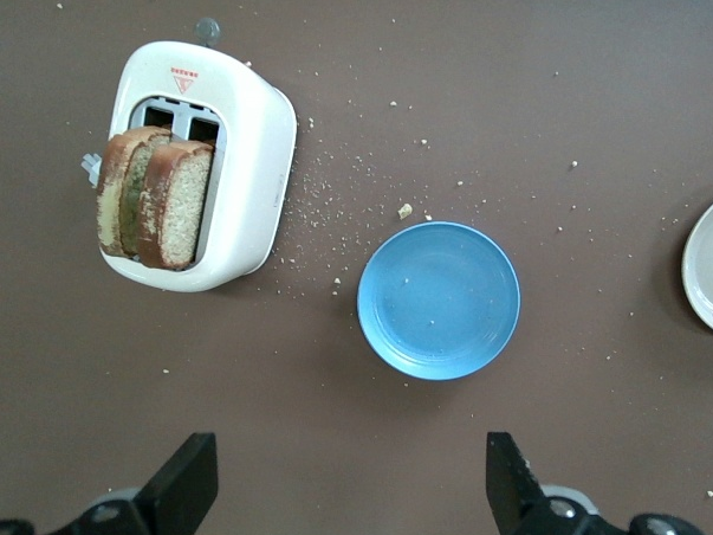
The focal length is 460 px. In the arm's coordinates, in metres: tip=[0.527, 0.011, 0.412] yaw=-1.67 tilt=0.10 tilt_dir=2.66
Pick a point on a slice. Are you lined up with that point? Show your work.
Slice: pixel (172, 199)
Spot straight below the gripper: (386, 261)
Offset right in the image ≈ -0.157 m
Offset up in the image ≈ 0.085 m
Image right, in the arm's axes = (cos(yaw), sin(yaw)) = (cos(-1.67), sin(-1.67)) = (-0.099, -0.995)
Image up, in the arm's axes = (-sin(yaw), cos(yaw)) = (0.995, -0.099)
Move = offset right * image right + offset up * image up = -0.157 * (-0.099, -0.995) + 0.085 * (0.995, -0.099) = (0.100, 0.148) m
Goal = tip + move = (0.527, 0.011) + (0.100, 0.148) = (0.627, 0.159) m
Distance to move = sqrt(0.100^2 + 0.148^2) = 0.179 m
Lined up (within 0.02 m)? 0.179 >= 0.02, so no
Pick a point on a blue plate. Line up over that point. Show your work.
Blue plate: pixel (440, 292)
Spot straight below the gripper: (386, 261)
Offset right in the image ≈ 0.066 m
Offset up in the image ≈ -0.042 m
Image right, in the arm's axes = (cos(yaw), sin(yaw)) = (cos(-1.67), sin(-1.67)) = (-0.099, -0.995)
Image up, in the arm's axes = (-sin(yaw), cos(yaw)) = (0.995, -0.099)
Move = offset right * image right + offset up * image up = 0.066 * (-0.099, -0.995) + (-0.042) * (0.995, -0.099) = (-0.048, -0.062) m
Goal = tip + move = (0.527, 0.011) + (-0.048, -0.062) = (0.479, -0.051) m
Distance to move = sqrt((-0.048)^2 + (-0.062)^2) = 0.078 m
Lined up before moving (within 0.02 m)? 0.078 >= 0.02, so no
